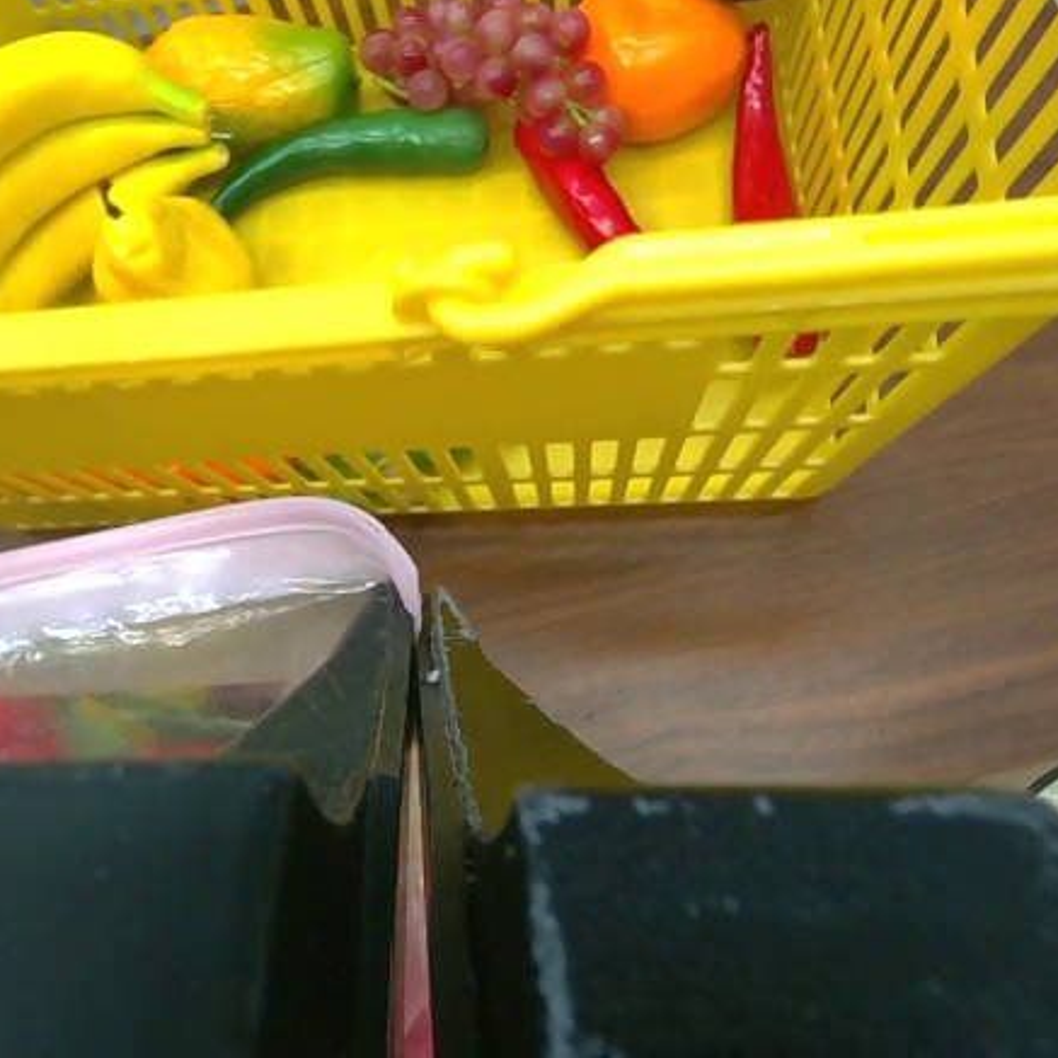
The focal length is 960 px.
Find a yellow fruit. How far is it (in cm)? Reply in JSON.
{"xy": [165, 248], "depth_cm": 39.9}
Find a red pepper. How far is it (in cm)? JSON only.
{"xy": [575, 185], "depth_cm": 42.3}
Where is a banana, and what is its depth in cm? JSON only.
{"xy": [42, 83], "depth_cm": 41.2}
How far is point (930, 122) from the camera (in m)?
0.288
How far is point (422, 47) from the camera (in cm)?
43.3
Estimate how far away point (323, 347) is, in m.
0.194
